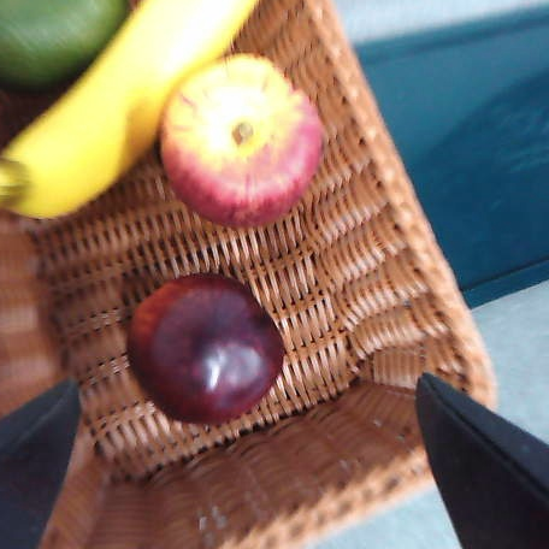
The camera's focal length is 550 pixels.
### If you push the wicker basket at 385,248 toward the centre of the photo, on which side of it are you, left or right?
right

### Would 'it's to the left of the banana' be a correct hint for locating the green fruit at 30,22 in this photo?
yes

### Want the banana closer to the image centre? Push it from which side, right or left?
left

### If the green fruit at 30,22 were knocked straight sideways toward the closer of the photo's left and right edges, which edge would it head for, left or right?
left

